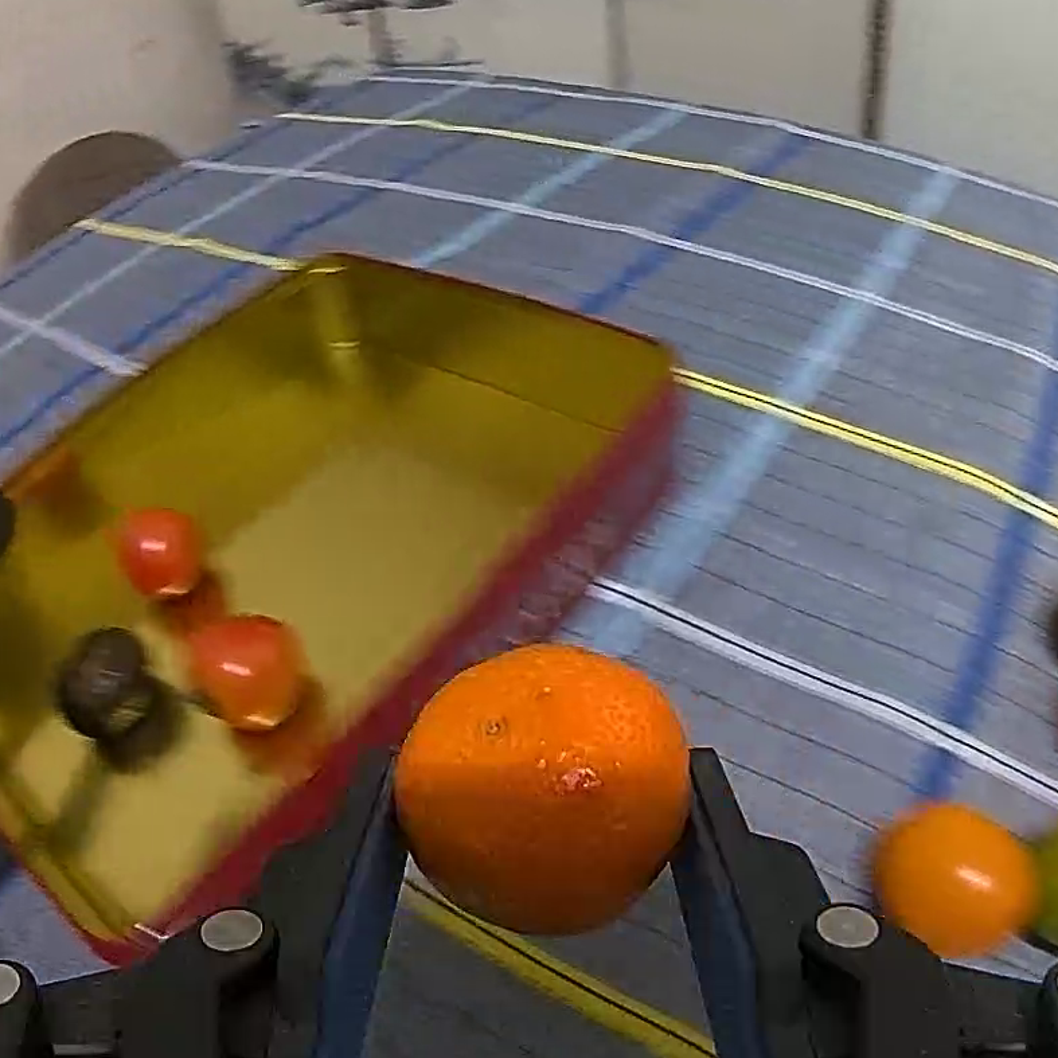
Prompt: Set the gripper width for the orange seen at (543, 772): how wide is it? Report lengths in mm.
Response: 36

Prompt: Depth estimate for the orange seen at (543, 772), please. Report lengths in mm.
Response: 95

